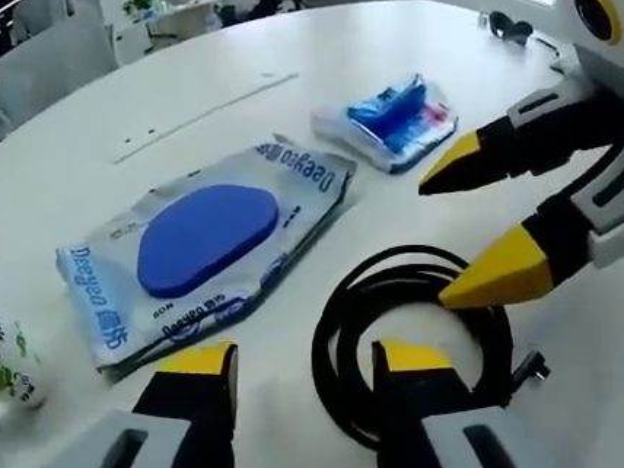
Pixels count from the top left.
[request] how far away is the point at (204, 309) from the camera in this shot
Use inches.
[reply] Its depth is about 6.5 in.
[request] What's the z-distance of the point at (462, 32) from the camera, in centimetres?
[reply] I'd estimate 67.5 cm.
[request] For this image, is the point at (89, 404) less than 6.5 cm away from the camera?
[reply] No
